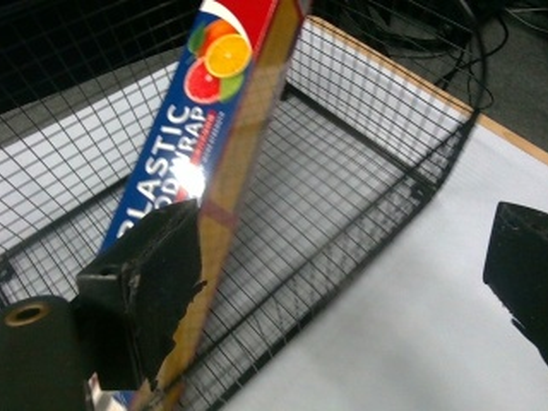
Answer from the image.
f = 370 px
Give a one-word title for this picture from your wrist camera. Foodwrap
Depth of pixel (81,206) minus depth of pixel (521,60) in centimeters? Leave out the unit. -102.7
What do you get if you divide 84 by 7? Dividing 84 by 7 gives 12.
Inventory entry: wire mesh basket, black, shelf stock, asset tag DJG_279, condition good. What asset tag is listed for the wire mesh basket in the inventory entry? DJG_279
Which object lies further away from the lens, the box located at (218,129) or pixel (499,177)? pixel (499,177)
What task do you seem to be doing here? I seem to be putting a box of plastic wrap into a wire basket or taking it out.
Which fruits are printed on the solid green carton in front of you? The carton is blue and red, with citrus fruit.
